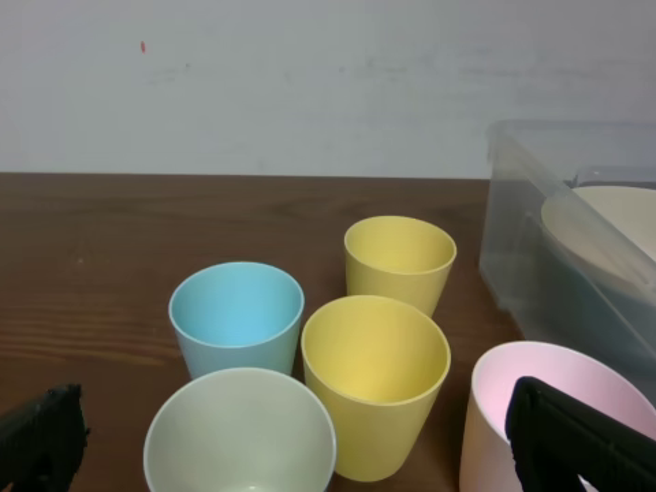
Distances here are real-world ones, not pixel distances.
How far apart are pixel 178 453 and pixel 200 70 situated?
0.462 m

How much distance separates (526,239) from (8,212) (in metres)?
0.544

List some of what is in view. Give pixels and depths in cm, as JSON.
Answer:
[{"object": "pale green cup", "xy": [239, 438], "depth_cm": 21.6}]

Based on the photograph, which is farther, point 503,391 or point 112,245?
point 112,245

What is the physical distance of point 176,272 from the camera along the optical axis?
1.339 ft

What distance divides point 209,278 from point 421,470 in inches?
6.66

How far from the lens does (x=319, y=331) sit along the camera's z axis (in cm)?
25.1

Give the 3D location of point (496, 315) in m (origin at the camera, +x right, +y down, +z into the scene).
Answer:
(0.141, 0.058, 0.387)

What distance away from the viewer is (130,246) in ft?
1.449

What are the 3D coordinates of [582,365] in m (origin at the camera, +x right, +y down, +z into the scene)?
(0.125, 0.059, 0.229)

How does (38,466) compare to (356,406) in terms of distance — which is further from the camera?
(356,406)

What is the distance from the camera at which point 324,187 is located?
58.1cm

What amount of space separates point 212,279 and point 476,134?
0.439m

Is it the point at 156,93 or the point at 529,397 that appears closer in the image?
the point at 529,397

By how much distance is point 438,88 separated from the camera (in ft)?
1.815

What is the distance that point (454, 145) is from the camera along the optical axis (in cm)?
59.3

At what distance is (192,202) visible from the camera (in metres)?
0.527

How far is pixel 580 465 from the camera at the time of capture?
0.066 m
